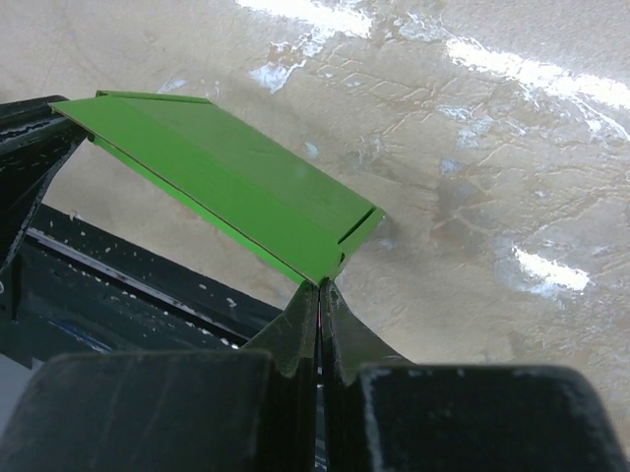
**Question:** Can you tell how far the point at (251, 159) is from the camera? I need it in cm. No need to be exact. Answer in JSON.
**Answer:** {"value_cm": 18}

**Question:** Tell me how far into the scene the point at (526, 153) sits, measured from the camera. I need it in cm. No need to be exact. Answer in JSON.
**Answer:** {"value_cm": 19}

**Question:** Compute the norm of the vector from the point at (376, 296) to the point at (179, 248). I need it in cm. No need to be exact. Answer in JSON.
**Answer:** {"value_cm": 14}

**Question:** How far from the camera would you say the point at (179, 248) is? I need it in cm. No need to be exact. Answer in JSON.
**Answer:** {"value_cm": 28}

